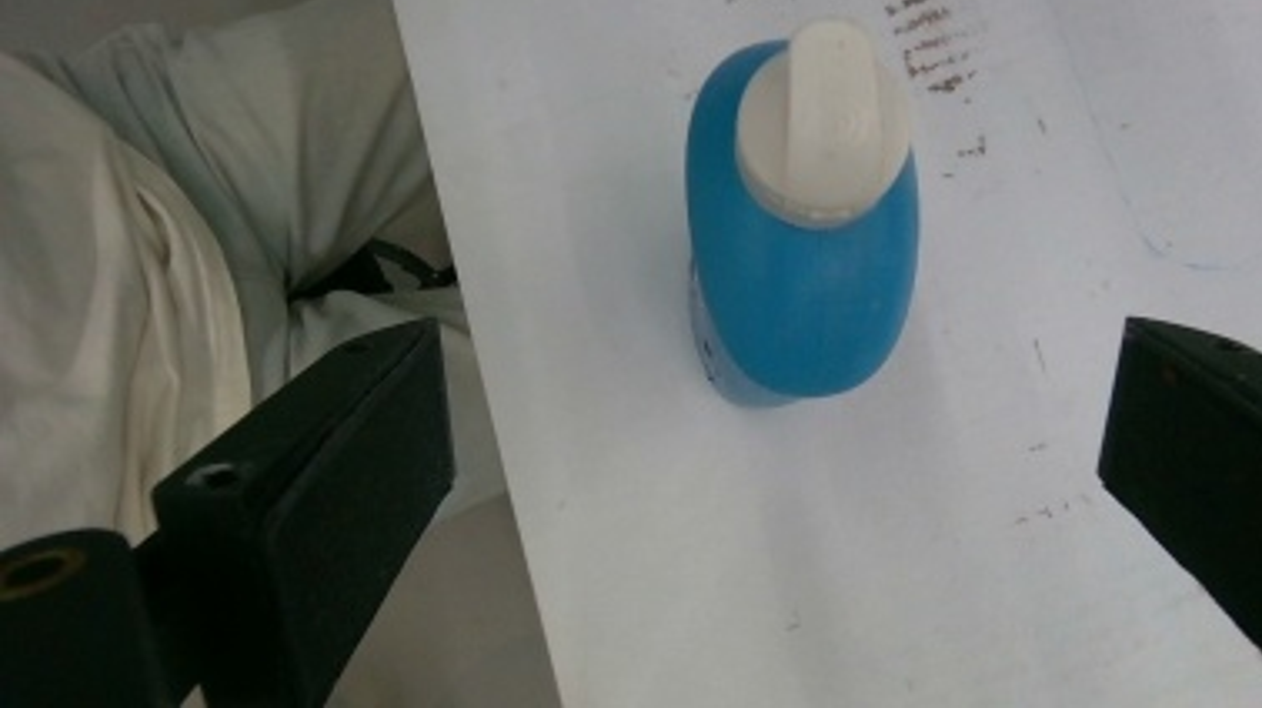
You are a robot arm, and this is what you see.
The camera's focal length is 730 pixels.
For a 2.1 centimetres opening, is the bottle narrow enough? Answer in JSON.
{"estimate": false}
I'd like to know the width of the white cap. Report lengths in centimetres. Answer in JSON.
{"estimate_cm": 3.2}
